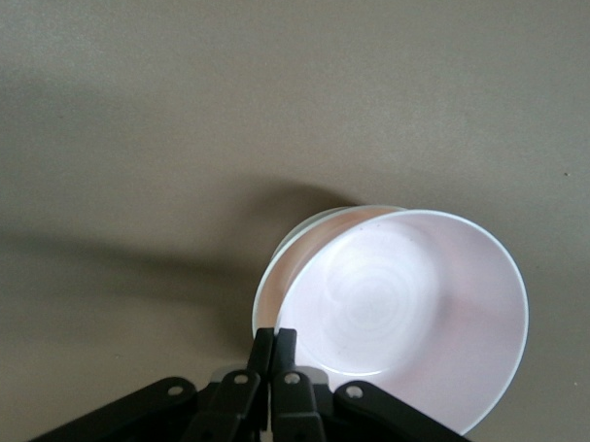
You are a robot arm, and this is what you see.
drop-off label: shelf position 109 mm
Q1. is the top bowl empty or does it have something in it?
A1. it looks empty.

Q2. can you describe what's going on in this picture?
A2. a black gripper is reaching in from the bottom edge toward a few pale round bowls nested together. they're on a plain greyish-beige surface, with dark shadows stretching off to the left.

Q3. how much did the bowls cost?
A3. can't tell from the photo

Q4. How far off is the point at (30, 378) from whoever took this picture? Roughly is fine.
A4. Approx. 22 cm

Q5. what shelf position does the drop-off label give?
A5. 109 mm

